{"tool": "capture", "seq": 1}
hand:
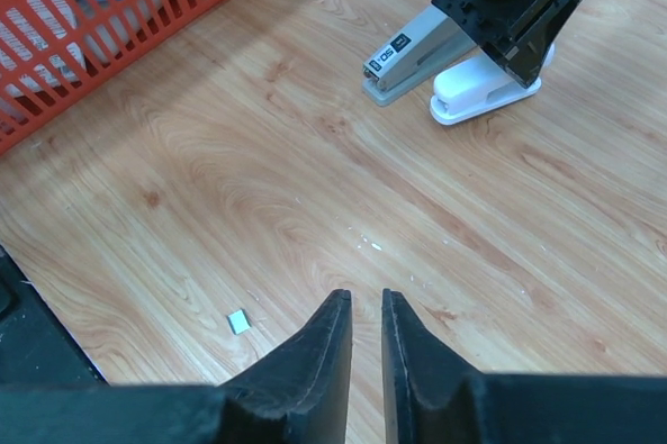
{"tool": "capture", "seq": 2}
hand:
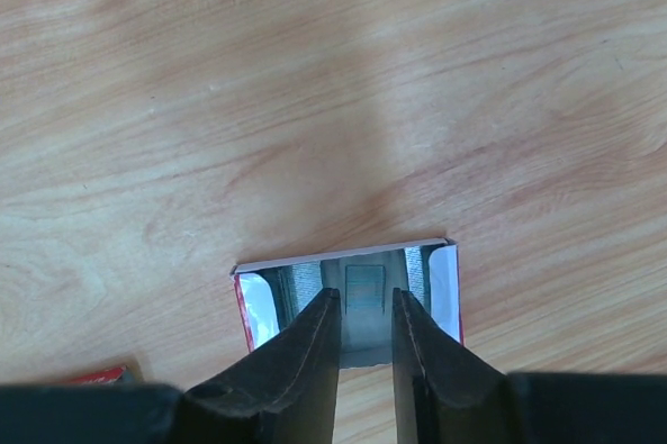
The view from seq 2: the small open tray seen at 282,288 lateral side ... Left.
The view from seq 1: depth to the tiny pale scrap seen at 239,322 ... 36.3 cm.
